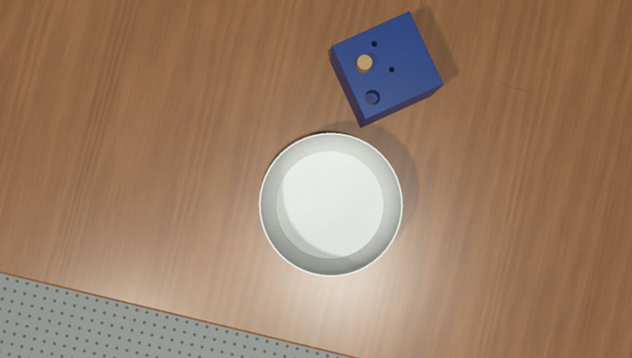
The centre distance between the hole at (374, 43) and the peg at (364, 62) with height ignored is 1.8 cm.
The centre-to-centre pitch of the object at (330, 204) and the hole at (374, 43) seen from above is 12.3 cm.
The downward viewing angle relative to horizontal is 88°.
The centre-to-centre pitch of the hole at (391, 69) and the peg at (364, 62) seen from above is 2.1 cm.
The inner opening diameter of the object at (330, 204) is 10.5 cm.
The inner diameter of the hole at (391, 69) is 0.4 cm.
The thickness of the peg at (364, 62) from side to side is 1.1 cm.
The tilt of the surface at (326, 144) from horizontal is 72°.
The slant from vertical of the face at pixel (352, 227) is 90°.
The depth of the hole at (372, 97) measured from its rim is 1.5 cm.
